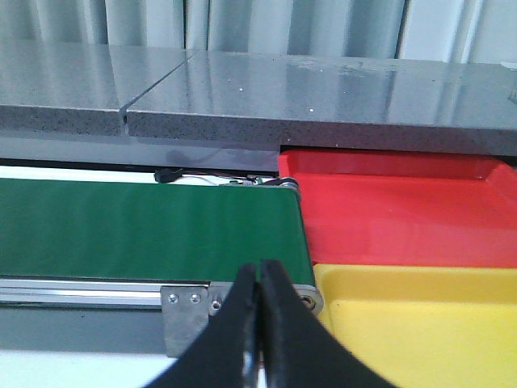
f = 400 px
Measured left/right from the fingertips, the red tray at (404, 214) sits 17.9 centimeters to the right.
To point right at the yellow tray at (420, 315), I need to shift 13.9 centimeters to the right and 15.9 centimeters down.
The forward distance from the fingertips along the gripper's axis to the red tray at (404, 214) is 35.7 centimeters.
The yellow tray at (420, 315) lies ahead of the gripper tips, along the gripper axis, by 19.1 centimeters.
